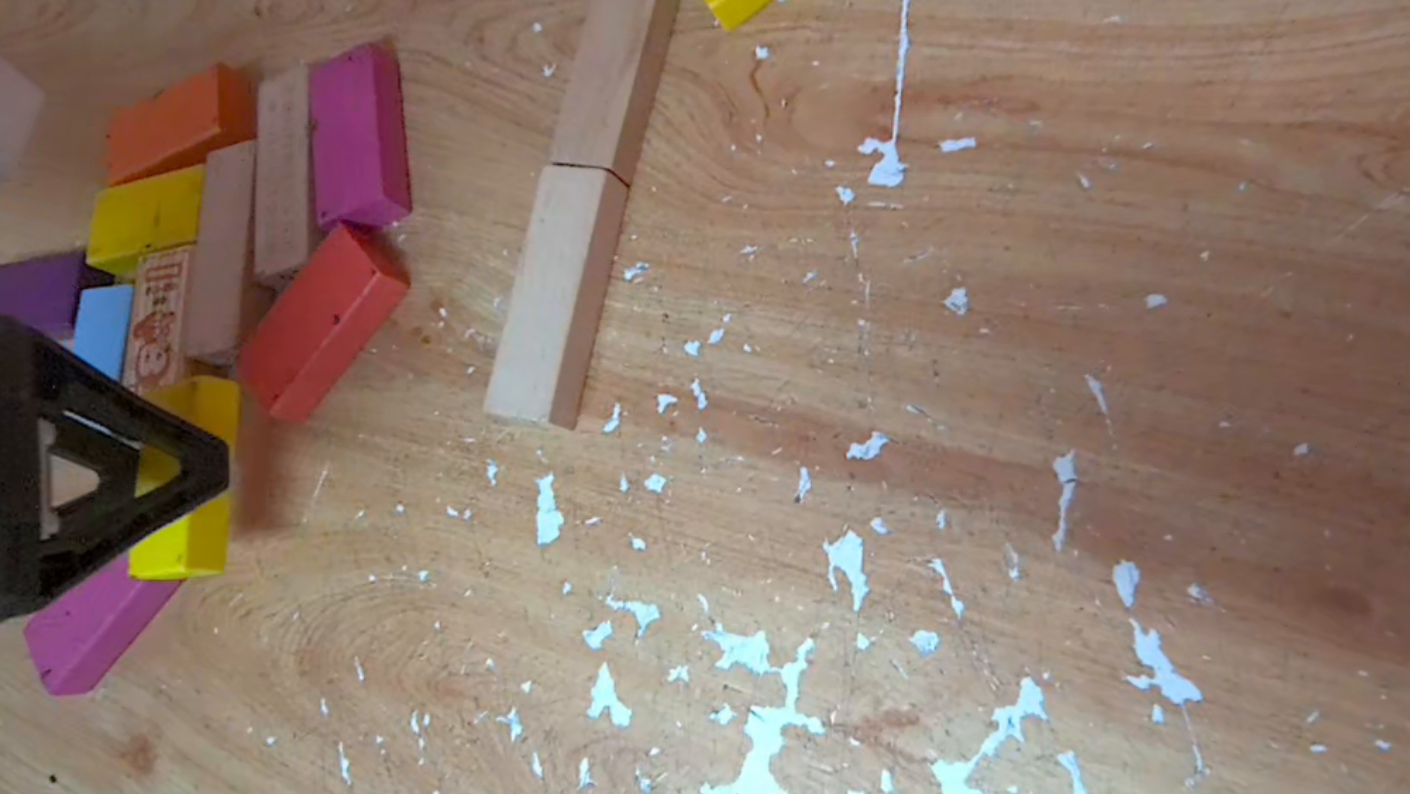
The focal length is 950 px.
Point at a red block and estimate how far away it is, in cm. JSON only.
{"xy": [346, 294], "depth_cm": 32.1}
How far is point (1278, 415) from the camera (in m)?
0.228
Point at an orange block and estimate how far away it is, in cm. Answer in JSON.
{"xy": [185, 123], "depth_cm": 36.8}
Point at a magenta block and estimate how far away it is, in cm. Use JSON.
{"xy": [364, 193], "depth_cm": 32.9}
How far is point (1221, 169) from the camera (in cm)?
24.3
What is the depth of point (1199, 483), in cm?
23.0
